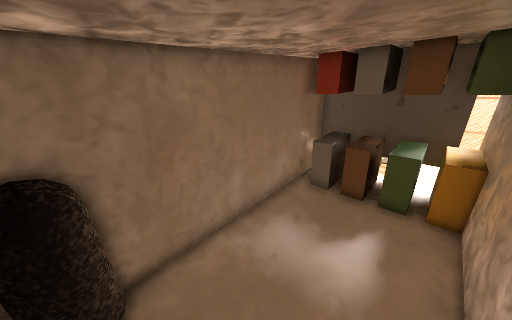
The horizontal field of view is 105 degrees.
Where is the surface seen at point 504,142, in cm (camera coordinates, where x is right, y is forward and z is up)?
(34.2, 27.0, 2.4)

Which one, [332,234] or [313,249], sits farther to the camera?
[332,234]

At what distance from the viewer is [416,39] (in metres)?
0.295

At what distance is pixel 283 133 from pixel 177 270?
1.126 feet

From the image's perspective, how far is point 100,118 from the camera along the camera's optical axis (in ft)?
0.696

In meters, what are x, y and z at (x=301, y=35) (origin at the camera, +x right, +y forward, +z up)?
(0.053, 0.229, 0.145)

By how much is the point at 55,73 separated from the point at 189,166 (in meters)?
0.173

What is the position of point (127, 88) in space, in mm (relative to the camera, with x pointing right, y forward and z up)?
(-147, 224, 82)

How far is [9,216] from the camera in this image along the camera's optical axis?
0.153 meters

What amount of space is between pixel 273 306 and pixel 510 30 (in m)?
0.456

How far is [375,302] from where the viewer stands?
245 millimetres

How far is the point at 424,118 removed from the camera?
44.2 centimetres

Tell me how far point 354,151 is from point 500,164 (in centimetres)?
19.8

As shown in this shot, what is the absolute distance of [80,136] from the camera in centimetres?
20.4

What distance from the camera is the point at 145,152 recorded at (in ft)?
0.831

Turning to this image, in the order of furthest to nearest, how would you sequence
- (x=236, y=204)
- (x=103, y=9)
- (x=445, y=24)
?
(x=236, y=204) → (x=445, y=24) → (x=103, y=9)

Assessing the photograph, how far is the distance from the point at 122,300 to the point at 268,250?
0.207 m

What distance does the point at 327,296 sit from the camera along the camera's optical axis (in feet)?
0.835

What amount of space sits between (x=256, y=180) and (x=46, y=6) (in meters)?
0.369

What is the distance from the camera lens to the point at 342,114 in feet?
1.838

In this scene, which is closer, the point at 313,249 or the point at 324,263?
the point at 324,263

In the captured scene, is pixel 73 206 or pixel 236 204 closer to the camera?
pixel 73 206

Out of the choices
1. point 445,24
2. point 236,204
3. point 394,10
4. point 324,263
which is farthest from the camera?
point 236,204
